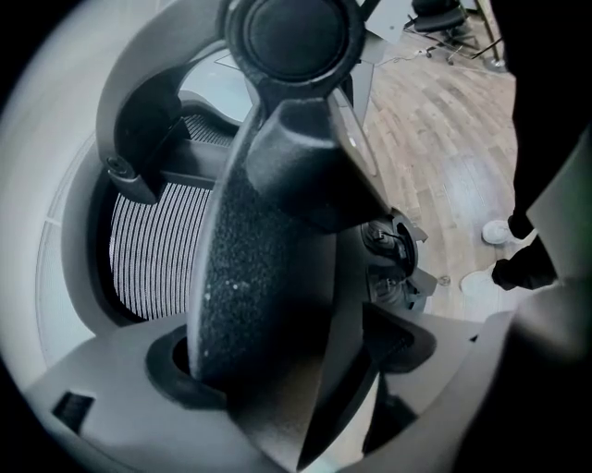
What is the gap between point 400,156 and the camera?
841mm

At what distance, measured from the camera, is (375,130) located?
41.44 inches

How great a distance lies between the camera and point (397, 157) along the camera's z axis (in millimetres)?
861

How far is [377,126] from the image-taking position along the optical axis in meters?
1.027
